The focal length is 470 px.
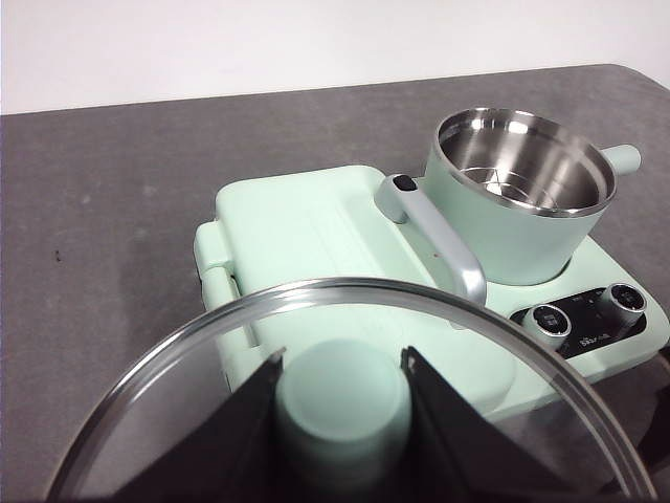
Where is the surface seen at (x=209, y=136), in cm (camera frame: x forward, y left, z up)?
(62.7, 17.5, 15.2)

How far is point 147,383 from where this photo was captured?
6.07 inches

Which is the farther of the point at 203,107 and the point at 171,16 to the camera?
the point at 203,107

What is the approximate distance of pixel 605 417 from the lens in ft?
0.464

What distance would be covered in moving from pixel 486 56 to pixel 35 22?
0.679 m

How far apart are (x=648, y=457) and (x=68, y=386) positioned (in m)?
0.457

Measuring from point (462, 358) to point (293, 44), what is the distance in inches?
21.81

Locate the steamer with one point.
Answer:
[518,199]

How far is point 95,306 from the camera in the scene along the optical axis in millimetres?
419

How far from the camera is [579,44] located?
905 mm

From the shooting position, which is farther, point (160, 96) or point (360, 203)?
point (160, 96)

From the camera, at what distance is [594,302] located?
412 mm

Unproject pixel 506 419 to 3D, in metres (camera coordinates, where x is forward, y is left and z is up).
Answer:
(0.297, -0.101, -0.104)

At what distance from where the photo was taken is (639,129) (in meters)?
0.785

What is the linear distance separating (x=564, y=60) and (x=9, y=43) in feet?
2.961

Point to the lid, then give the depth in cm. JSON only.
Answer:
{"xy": [209, 335], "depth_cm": 16.8}

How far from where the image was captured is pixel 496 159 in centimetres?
48.5

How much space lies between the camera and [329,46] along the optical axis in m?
0.714
